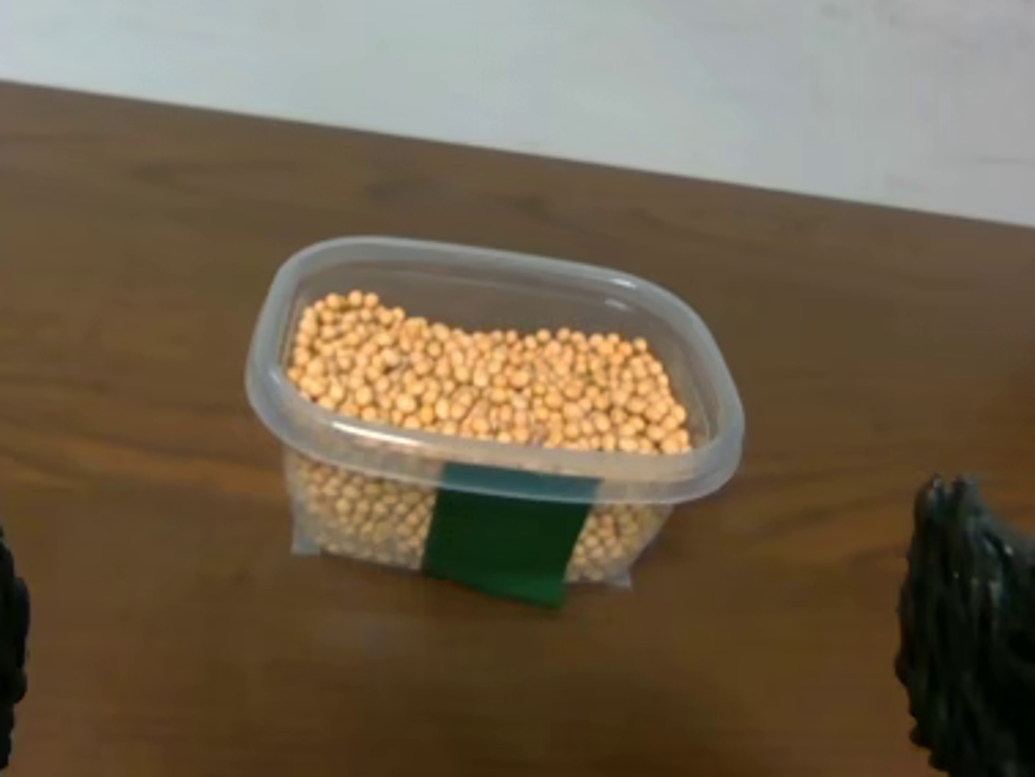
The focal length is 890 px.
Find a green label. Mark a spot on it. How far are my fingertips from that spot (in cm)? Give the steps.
Where the fingertips would meet: pixel (441, 606), depth ≈ 9.5 cm
Green label: pixel (502, 540), depth ≈ 28.1 cm
Forward = object depth − fingertip depth = 28.1 − 9.5 = 18.6 cm
Right of the fingertips ≈ 1.9 cm
Down from the fingertips ≈ 4.8 cm
Distance = √(forward² + right² + down²) = √(18.6² + 1.9² + 4.8²) = 19.3 cm
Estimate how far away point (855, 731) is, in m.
0.27
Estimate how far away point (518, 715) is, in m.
0.26
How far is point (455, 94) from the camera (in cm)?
60.8
